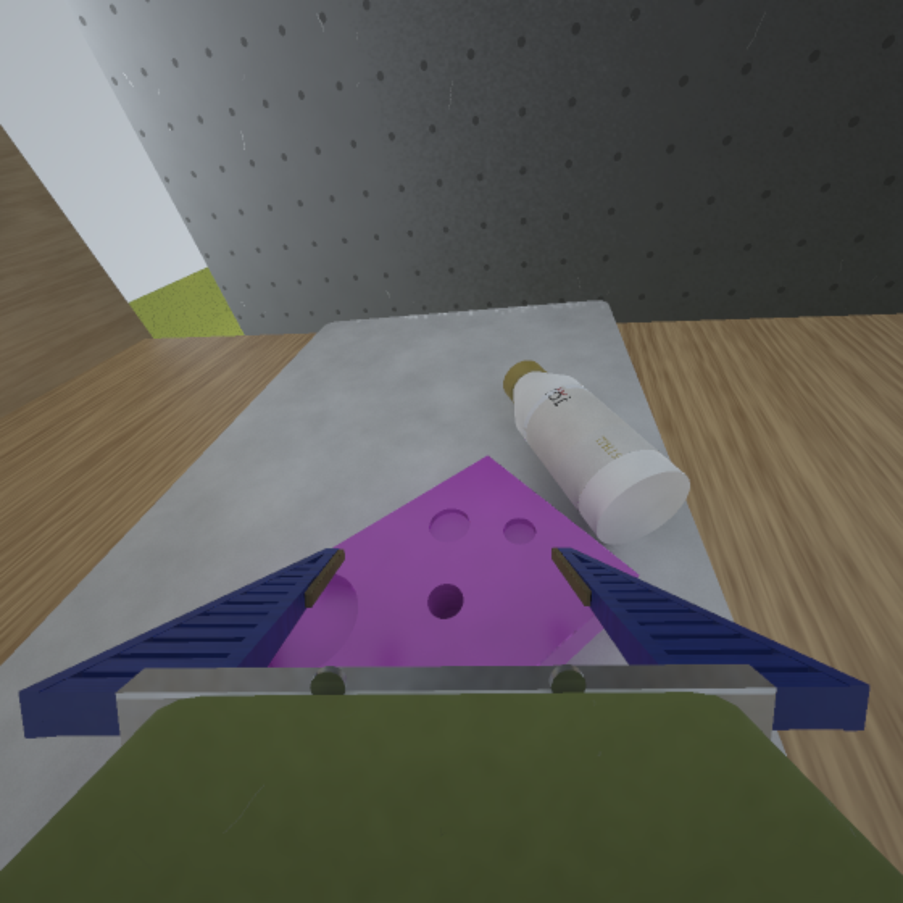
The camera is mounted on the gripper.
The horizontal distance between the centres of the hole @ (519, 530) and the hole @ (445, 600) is 44 mm.
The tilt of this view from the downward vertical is 49 degrees.
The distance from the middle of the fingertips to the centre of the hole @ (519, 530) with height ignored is 40 mm.
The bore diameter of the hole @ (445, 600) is 14 mm.
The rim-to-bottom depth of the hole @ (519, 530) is 4 mm.
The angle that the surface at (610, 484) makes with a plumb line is 49 degrees.
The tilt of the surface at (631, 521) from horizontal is 90 degrees.
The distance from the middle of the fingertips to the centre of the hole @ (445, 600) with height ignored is 6 mm.
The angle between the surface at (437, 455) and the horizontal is 0 degrees.
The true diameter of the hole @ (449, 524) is 19 mm.
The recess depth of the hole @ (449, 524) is 3 mm.
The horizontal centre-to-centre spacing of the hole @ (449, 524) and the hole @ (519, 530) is 32 mm.
